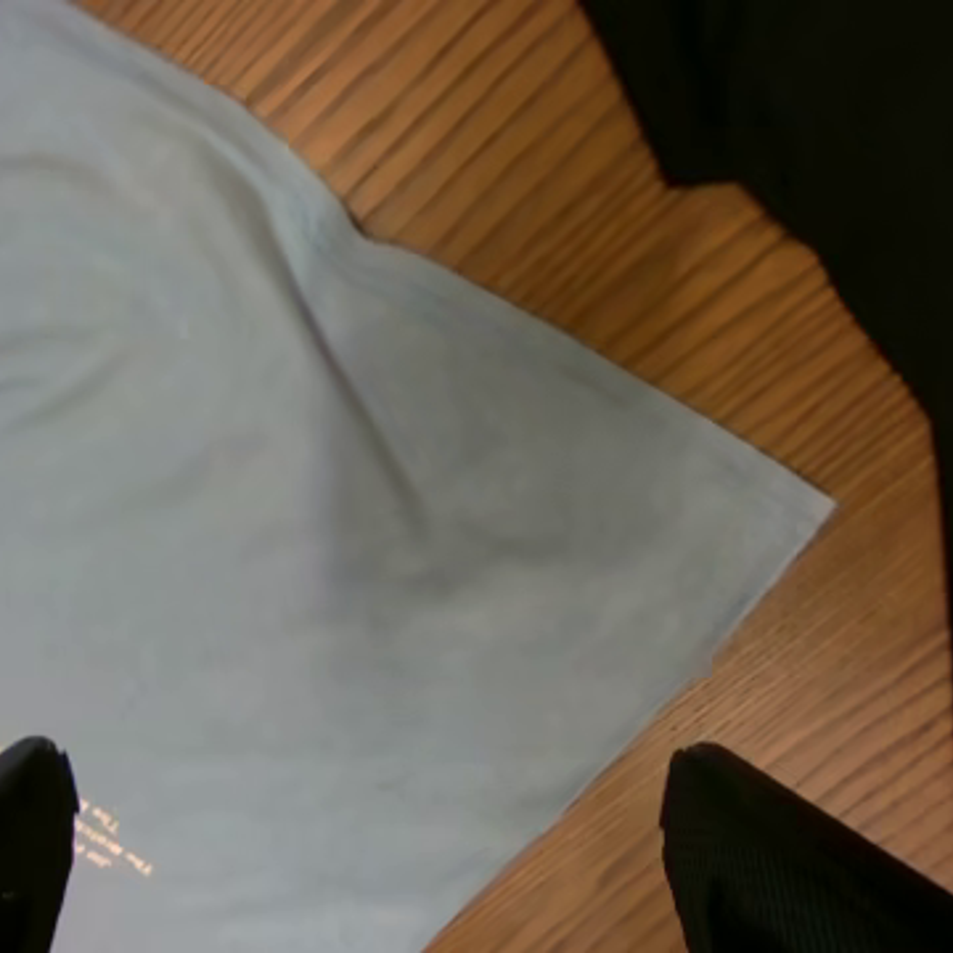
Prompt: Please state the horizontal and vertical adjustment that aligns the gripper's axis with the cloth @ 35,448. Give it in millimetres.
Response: The gripper should go 113 mm to the left and 42 mm down.

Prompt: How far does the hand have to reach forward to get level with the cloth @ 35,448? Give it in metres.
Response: Roughly 0.195 m ahead of the tips.

